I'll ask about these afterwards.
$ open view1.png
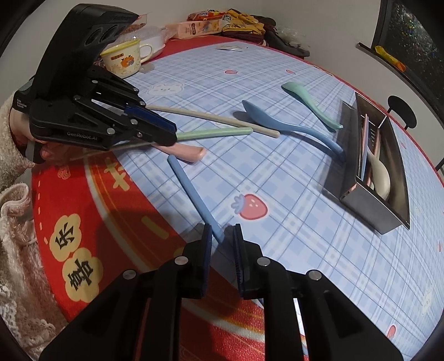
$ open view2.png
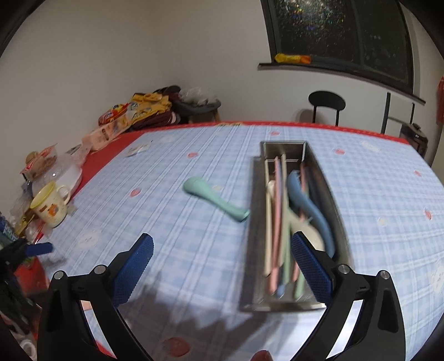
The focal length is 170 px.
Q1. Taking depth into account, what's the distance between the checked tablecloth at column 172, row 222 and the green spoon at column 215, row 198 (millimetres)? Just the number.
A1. 76

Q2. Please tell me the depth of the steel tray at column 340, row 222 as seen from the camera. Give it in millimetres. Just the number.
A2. 152

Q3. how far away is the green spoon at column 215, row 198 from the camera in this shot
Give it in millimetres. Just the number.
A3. 264

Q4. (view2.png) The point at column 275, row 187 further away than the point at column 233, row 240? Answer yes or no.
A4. yes

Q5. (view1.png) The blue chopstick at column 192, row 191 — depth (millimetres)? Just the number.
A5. 151

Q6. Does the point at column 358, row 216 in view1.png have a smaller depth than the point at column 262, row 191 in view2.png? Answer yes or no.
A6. yes

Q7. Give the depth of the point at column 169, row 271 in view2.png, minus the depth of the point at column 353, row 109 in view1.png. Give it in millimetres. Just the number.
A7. -54

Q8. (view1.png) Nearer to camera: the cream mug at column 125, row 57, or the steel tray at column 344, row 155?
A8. steel tray

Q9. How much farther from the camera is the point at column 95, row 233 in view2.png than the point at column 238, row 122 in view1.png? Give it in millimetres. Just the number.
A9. 46

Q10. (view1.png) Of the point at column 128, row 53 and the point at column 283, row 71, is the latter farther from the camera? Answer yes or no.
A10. yes

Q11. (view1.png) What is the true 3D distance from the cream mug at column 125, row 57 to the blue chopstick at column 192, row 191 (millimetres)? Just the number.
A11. 350

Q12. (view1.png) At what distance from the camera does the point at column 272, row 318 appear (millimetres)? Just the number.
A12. 45

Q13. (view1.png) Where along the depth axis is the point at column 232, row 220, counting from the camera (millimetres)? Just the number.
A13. 138

